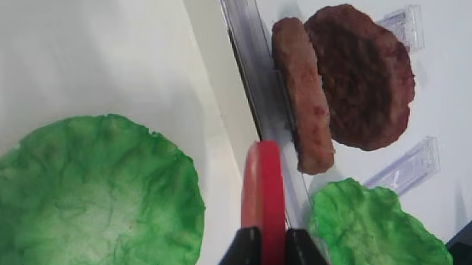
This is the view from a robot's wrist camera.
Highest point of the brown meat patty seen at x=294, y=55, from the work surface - 83 mm
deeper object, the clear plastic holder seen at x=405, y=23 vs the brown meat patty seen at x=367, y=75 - the clear plastic holder
